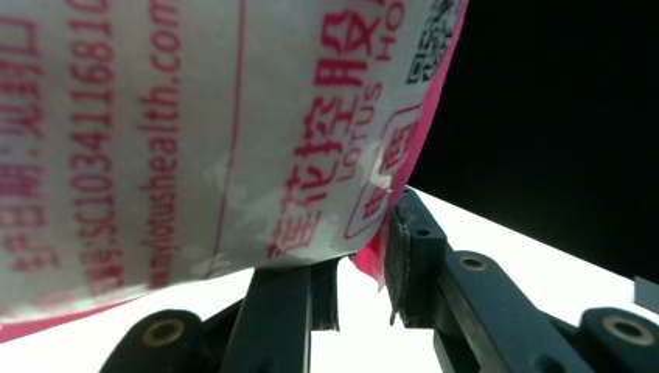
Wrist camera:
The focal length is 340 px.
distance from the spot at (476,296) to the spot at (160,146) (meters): 0.06
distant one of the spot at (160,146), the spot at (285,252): spot at (285,252)
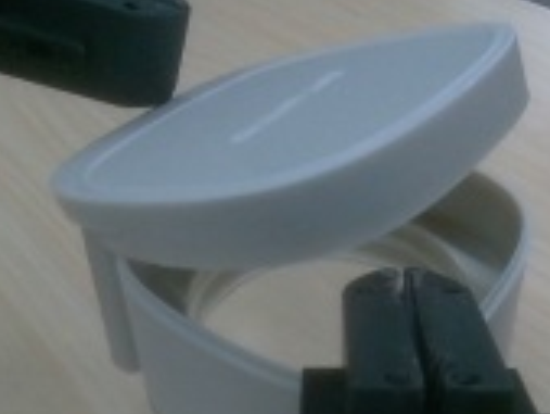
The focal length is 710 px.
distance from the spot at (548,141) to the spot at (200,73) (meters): 0.20
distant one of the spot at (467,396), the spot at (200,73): spot at (200,73)
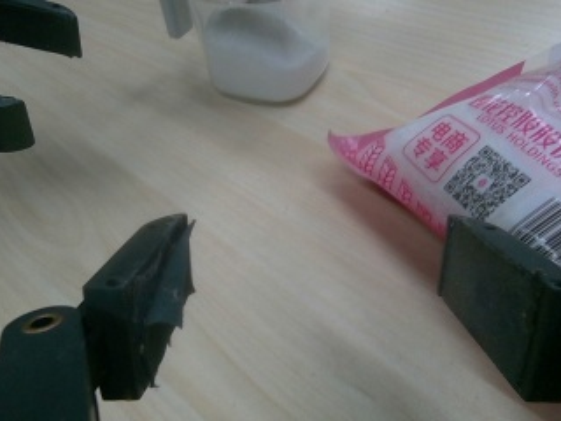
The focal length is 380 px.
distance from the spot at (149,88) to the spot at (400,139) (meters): 0.19
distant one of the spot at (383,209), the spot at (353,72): spot at (353,72)
